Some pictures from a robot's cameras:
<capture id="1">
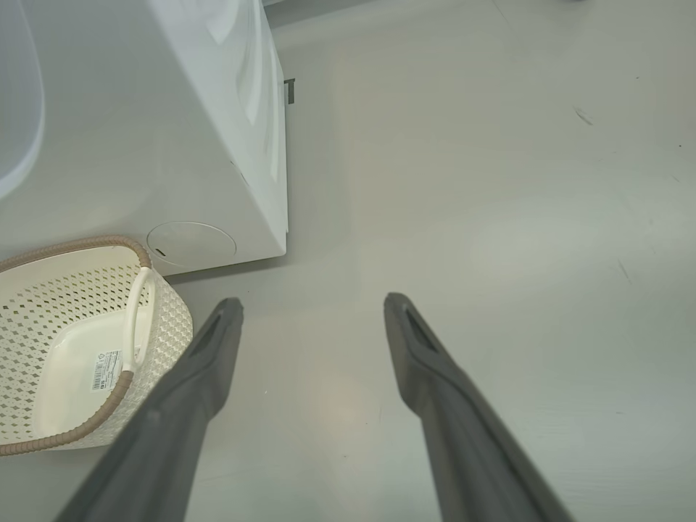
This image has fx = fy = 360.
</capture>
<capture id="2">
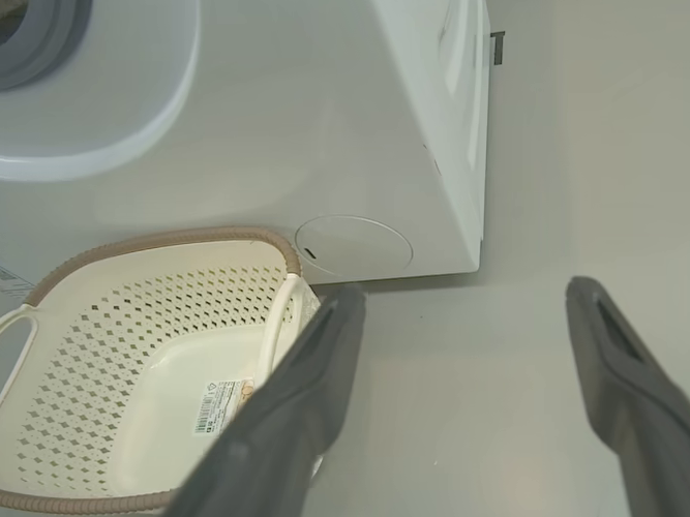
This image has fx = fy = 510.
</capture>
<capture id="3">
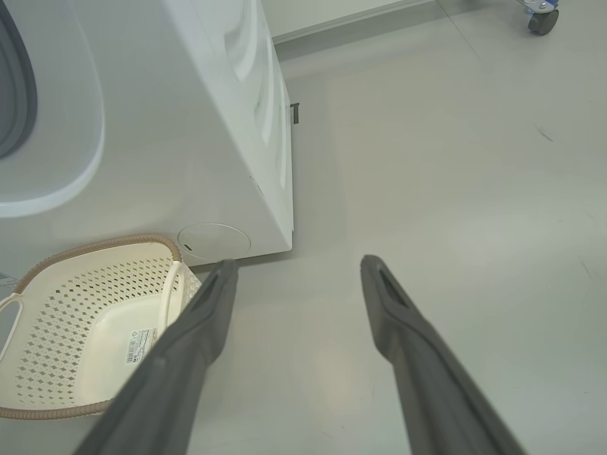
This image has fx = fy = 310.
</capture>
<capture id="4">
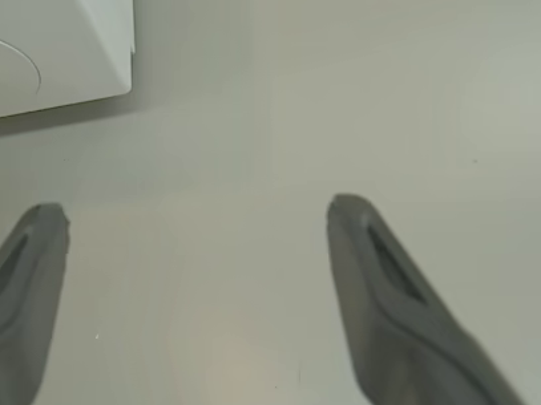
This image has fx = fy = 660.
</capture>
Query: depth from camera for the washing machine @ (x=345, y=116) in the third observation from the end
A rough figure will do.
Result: around 14 inches
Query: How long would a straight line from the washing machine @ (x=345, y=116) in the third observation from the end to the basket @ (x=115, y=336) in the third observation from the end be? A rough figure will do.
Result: around 15 inches
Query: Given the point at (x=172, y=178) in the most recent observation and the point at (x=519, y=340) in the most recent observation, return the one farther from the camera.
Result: the point at (x=172, y=178) in the most recent observation
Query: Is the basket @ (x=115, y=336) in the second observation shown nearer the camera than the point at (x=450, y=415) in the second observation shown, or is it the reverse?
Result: the point at (x=450, y=415) in the second observation shown
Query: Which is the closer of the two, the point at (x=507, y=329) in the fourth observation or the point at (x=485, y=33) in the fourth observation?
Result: the point at (x=507, y=329) in the fourth observation
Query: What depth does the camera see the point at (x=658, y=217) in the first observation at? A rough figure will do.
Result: around 18 inches
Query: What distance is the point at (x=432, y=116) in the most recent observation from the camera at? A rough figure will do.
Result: around 19 inches
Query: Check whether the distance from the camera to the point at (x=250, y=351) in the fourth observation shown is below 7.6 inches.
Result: no
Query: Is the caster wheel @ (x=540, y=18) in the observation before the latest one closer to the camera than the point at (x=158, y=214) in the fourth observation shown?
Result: no
